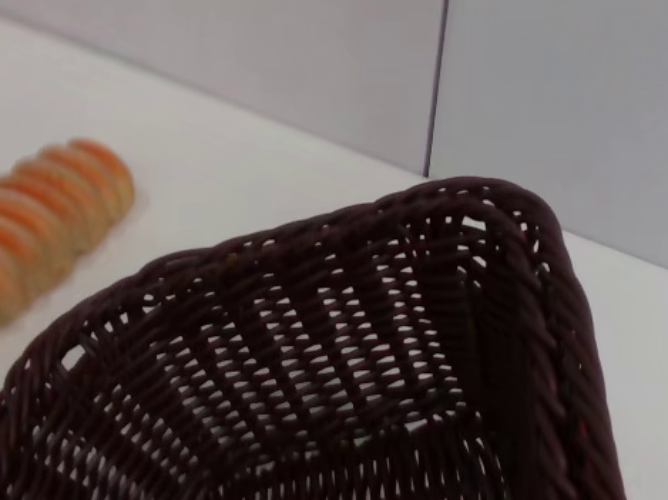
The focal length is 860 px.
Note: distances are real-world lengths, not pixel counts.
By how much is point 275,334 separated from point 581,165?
219 millimetres

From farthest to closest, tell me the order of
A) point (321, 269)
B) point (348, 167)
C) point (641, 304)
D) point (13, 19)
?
point (13, 19) > point (348, 167) > point (641, 304) > point (321, 269)

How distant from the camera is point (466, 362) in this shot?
0.382 meters

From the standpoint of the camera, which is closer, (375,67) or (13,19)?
(375,67)

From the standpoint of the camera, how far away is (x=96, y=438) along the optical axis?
35.0 cm

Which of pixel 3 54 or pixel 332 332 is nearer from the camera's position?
pixel 332 332

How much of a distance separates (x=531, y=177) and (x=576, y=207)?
31 mm

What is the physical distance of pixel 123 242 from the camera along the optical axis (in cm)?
51.6

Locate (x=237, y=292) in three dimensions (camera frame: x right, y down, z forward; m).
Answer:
(-0.040, 0.018, 0.357)

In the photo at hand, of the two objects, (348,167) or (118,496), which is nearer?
(118,496)

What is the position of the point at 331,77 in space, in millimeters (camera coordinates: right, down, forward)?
(-2, -109, 552)

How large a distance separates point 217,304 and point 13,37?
1.330ft

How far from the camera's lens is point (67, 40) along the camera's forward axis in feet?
2.192

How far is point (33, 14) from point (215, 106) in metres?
0.178

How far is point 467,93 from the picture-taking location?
0.500m

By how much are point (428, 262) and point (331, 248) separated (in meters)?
0.040

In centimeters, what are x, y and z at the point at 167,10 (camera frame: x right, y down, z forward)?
(-11.2, -16.2, 59.8)

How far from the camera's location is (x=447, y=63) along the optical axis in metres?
0.495

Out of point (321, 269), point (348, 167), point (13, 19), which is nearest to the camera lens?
point (321, 269)

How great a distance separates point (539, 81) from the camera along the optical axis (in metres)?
0.470

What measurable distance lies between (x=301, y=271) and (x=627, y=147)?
0.213 meters

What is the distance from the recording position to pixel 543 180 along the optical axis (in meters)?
0.508

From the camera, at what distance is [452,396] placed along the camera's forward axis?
0.401m
